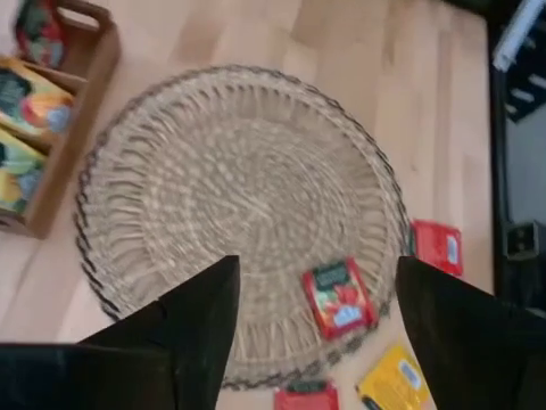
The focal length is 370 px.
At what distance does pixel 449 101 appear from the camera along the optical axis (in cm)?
56.0

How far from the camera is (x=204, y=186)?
0.410 meters

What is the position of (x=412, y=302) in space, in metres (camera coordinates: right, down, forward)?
(0.033, 0.023, 0.088)

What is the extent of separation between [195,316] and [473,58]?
2.279 feet

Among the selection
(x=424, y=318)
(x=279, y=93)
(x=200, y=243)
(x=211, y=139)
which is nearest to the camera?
(x=424, y=318)

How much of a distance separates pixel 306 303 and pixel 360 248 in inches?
3.70

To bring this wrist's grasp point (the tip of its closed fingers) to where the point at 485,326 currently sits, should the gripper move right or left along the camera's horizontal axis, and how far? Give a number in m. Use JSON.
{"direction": "right", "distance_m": 0.027}

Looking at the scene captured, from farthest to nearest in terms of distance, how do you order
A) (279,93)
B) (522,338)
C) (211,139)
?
1. (279,93)
2. (211,139)
3. (522,338)

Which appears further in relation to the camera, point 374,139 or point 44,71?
point 374,139

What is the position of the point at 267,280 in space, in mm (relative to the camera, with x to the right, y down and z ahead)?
(-6, 80, 390)

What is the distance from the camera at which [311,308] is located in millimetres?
390

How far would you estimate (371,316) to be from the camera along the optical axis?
398 mm

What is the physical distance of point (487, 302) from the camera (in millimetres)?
72

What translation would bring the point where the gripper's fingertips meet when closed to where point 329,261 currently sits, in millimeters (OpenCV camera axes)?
(53, 43, 307)

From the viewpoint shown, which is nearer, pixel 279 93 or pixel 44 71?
pixel 44 71

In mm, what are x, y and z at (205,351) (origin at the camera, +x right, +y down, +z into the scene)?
(-15, 32, 79)

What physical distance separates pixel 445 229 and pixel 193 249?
318 mm

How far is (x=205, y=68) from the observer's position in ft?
1.523

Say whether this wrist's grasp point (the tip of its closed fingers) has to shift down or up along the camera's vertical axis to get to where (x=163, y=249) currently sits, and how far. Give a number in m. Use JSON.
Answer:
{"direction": "down", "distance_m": 0.025}

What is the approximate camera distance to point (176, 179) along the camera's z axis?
15.95 inches

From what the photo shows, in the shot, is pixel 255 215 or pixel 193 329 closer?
pixel 193 329

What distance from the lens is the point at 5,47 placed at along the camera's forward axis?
1.344ft

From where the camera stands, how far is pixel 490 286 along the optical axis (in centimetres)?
46.5

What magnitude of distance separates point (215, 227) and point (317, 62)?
283mm

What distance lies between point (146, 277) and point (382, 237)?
0.272 metres

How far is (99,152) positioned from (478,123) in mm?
531

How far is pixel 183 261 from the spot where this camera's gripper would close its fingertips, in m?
0.286
